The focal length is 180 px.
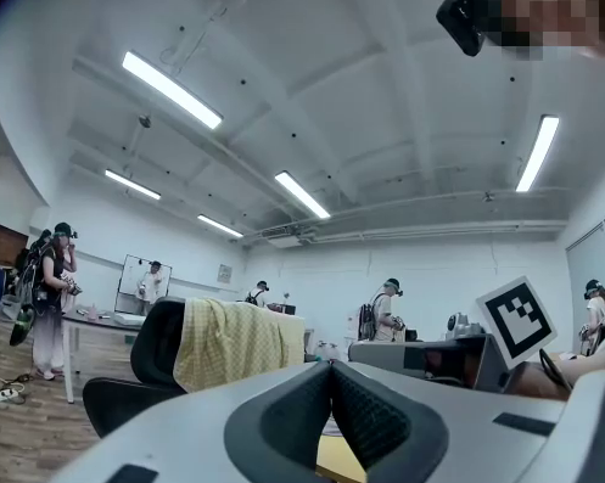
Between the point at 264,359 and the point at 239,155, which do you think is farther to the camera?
the point at 239,155

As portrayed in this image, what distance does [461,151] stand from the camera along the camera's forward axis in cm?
227.2

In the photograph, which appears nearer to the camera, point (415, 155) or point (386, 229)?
point (415, 155)

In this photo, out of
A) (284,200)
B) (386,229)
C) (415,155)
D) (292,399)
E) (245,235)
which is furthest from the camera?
(245,235)

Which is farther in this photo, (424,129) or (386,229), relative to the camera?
(386,229)

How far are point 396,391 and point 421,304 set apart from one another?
367.5 centimetres

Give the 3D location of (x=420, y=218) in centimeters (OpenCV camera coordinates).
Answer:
(235.2, -53.0, 327.8)

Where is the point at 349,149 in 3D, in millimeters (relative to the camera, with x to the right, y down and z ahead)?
(768, -1597, 2961)

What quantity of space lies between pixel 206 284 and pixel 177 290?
35.00 inches

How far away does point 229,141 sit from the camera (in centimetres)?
309.8

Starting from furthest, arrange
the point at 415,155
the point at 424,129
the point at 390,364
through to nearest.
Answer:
the point at 415,155 > the point at 424,129 > the point at 390,364

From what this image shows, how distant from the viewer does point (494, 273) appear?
7.307ft

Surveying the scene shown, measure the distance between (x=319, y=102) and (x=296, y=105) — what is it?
0.32 meters

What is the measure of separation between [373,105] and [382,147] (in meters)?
0.78

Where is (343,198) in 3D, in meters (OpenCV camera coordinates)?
(0.907, -0.968, 4.041)

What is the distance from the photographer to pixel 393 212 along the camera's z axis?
11.781 feet

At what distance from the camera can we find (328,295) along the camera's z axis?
405.6cm

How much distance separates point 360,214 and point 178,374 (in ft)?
12.90

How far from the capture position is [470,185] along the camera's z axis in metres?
2.76

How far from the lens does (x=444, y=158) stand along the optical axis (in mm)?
2522

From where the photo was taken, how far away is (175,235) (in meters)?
4.72

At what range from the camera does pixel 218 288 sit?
5483mm

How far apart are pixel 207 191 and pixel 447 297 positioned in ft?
18.62
